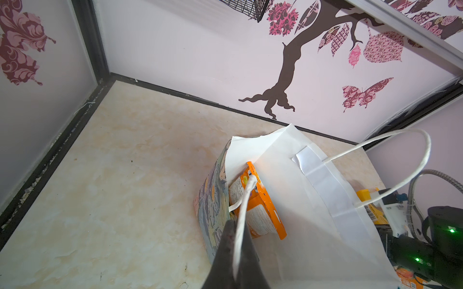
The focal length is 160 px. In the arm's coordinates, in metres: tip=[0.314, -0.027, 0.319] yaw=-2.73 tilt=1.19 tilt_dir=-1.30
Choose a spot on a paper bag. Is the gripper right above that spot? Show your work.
Paper bag: at (330, 253)
Where the gripper would land: (181, 268)
Gap right in the picture ≈ 0.192 m
Gap up in the picture ≈ 0.007 m
Picture right, in the arm's axes = (cos(yaw), sin(yaw)) = (cos(-2.73), sin(-2.73)) = (-0.916, -0.400)
Picture up, in the arm's axes = (-sin(yaw), cos(yaw)) = (0.400, -0.916)
Move = gap right × picture right + gap up × picture up = 0.192 × (-0.916, -0.400) + 0.007 × (0.400, -0.916) = (-0.173, -0.083) m
Target = tip + move = (0.314, -0.027) + (-0.173, -0.083) = (0.141, -0.110) m
Distance to move = √((-0.173)² + (-0.083)²) = 0.192 m
Lined up (within 0.02 m)? 0.192 ≥ 0.02, so no
